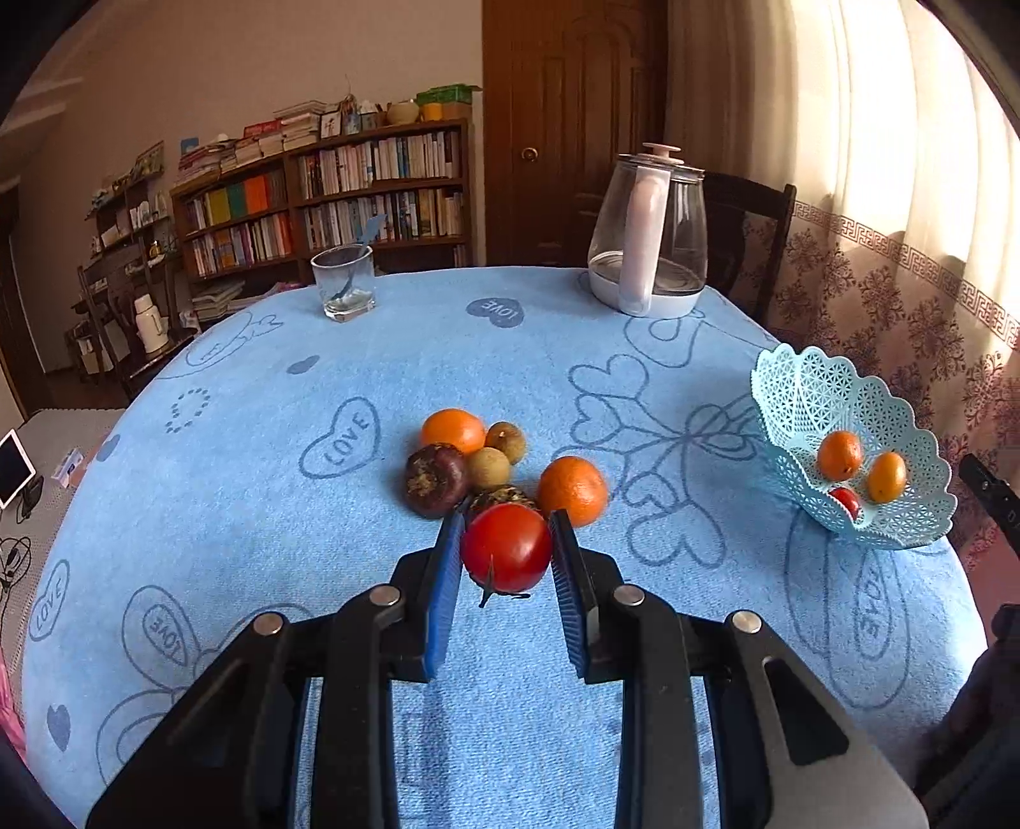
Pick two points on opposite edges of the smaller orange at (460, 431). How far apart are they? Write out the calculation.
True size ≈ 4.0 cm
Endpoints: (424, 423), (485, 437)
Size in pixels = √((485 - 424)² + (437 - 423)²) = 63 px
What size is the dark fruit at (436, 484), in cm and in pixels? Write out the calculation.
True size ≈ 4.2 cm
Endpoints: (436, 443), (436, 517)
Size in pixels = 517 - 443 = 74 px
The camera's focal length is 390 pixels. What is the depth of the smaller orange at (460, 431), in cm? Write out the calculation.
Depth = focal length · true size / size in pixels = 390 · 4.0 / 63 = 24.8 cm
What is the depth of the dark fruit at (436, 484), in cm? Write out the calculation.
Depth = focal length · true size / size in pixels = 390 · 4.2 / 74 = 22.1 cm
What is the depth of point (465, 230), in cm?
154.4
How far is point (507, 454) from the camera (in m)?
0.242
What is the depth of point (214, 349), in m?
0.369
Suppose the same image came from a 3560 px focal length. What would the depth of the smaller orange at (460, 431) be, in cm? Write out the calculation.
Depth = focal length · true size / size in pixels = 3560 · 4.0 / 63 = 226.0 cm
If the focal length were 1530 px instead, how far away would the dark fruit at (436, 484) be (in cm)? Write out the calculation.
Depth = focal length · true size / size in pixels = 1530 · 4.2 / 74 = 86.8 cm
